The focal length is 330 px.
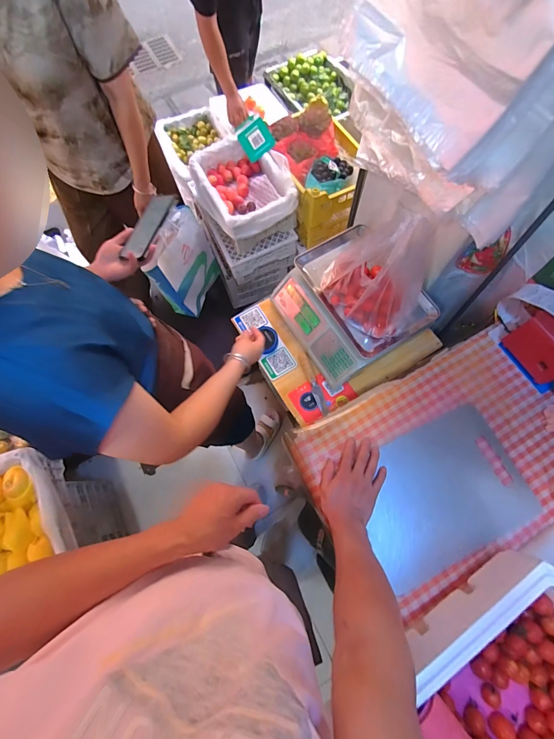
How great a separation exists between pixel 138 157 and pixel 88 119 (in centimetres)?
14.7

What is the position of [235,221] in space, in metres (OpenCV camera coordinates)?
(-0.144, -0.512, 1.143)

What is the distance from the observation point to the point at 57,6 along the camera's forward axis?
640 millimetres

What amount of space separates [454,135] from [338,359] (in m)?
0.50

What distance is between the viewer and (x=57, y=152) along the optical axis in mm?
888

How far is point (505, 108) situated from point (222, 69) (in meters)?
1.39

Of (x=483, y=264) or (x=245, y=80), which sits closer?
(x=483, y=264)

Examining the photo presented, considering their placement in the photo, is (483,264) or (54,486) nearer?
(483,264)

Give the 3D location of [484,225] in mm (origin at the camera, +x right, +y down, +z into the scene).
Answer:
(367, -254, 580)

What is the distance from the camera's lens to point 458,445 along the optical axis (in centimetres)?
67.2

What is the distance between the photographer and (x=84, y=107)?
79.0 centimetres

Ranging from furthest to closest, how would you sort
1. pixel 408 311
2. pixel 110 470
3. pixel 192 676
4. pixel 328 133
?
1. pixel 110 470
2. pixel 328 133
3. pixel 408 311
4. pixel 192 676

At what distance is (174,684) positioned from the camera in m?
0.26

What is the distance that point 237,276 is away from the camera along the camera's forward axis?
133.7cm

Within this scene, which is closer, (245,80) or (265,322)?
(265,322)

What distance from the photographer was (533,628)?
49.8 cm

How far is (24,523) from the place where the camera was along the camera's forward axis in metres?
1.02

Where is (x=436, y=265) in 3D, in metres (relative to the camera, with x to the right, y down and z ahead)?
(0.396, -0.257, 0.816)

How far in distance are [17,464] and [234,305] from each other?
1031mm

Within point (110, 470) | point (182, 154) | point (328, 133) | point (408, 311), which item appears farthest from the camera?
point (182, 154)

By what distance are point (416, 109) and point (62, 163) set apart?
0.94m

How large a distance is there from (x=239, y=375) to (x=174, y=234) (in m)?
0.81

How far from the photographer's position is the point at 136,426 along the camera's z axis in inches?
18.68
